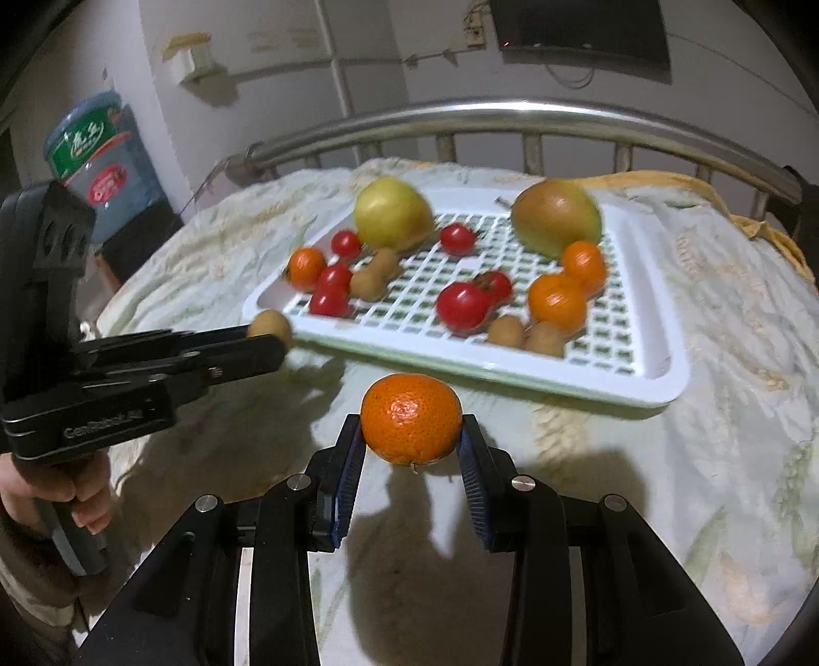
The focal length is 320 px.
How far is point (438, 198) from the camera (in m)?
0.343
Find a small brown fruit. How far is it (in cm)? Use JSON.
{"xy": [504, 331], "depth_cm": 16.8}
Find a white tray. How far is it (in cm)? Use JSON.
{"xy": [629, 354], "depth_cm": 16.4}
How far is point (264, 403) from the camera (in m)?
0.197
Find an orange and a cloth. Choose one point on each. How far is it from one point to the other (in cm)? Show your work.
Orange: at (410, 415), depth ≈ 9.9 cm
Cloth: at (393, 574), depth ≈ 11.4 cm
Difference in the image plane ≈ 8.2 cm
Depth difference = 11.4 − 9.9 = 1.5 cm
Distance = √(difference in the image plane² + depth difference²) = √(8.2² + 1.5²) = 8.3 cm
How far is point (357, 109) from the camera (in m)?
0.949
